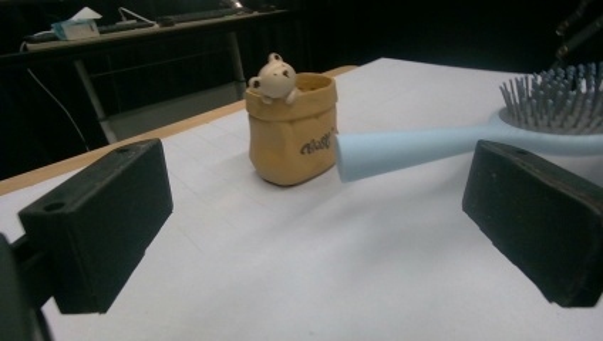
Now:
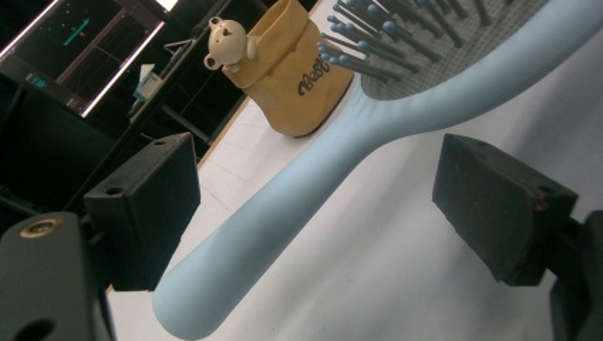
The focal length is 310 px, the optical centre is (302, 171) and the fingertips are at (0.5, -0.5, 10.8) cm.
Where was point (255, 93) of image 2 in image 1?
[266, 127]
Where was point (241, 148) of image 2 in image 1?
[193, 159]
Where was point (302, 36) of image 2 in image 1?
[326, 112]
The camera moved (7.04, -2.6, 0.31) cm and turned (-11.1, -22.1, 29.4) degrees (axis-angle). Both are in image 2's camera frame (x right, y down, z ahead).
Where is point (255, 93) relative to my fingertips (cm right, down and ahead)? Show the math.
Match in image 1: (266, 127)
Lens distortion: small
Without the rotation = (266, 127) rotated by (11.1, 22.1, -29.4) degrees = (349, 58)
Parallax in x = 349 - 255 = 94 px
Pixels from centre = 349 - 302 = 47 px
Depth = (focal length * move right - pixels from centre * move ahead) / parallax = (310 * 7.04 - 47 * 0.31) / 94 = (2182.4 - 14.57) / 94 = 2167.83 / 94 = 23.1 cm
Right of the camera = (x - centre x) * depth / focal length = (255 - 302) * 23.1 / 310 = -3.5 cm
Down from the camera = (y - centre y) * depth / focal length = (93 - 171) * 23.1 / 310 = -5.8 cm
Offset = (right, down, depth) - fingertips = (-3.5, -5.8, 23.1) - (0.5, -0.5, 10.8) = (-4.0, -5.3, 12.3) cm
Would closing now pinch that exact spot? no
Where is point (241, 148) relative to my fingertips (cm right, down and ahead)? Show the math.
Match in image 1: (193, 159)
Lens distortion: small
Without the rotation = (193, 159) rotated by (11.1, 22.1, -29.4) degrees = (304, 126)
Parallax in x = 304 - 241 = 63 px
Pixels from centre = 304 - 302 = 2 px
Depth = (focal length * move right - pixels from centre * move ahead) / parallax = (310 * 7.04 - 2 * 0.31) / 63 = (2182.4 - 0.62) / 63 = 2181.78 / 63 = 34.6 cm
Right of the camera = (x - centre x) * depth / focal length = (241 - 302) * 34.6 / 310 = -6.8 cm
Down from the camera = (y - centre y) * depth / focal length = (148 - 171) * 34.6 / 310 = -2.6 cm
Offset = (right, down, depth) - fingertips = (-6.8, -2.6, 34.6) - (0.5, -0.5, 10.8) = (-7.3, -2.1, 23.8) cm
Would closing now pinch that exact spot? no
